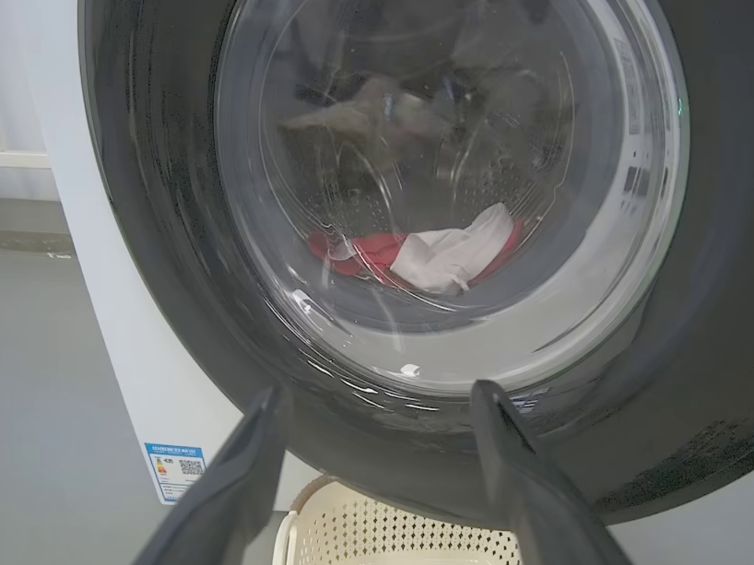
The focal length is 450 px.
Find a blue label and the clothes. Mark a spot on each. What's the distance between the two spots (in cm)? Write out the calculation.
Blue label: pixel (176, 470), depth ≈ 53.2 cm
Clothes: pixel (433, 258), depth ≈ 46.3 cm
Gap in the image plane ≈ 38.7 cm
Depth gap = 53.2 - 46.3 = 6.9 cm
Straight-line distance = √(gap in the image plane² + depth gap²) = √(38.7² + 6.9²) = 39.3 cm
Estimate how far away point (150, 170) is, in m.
0.322
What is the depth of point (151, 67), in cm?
28.9
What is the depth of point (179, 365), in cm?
44.4
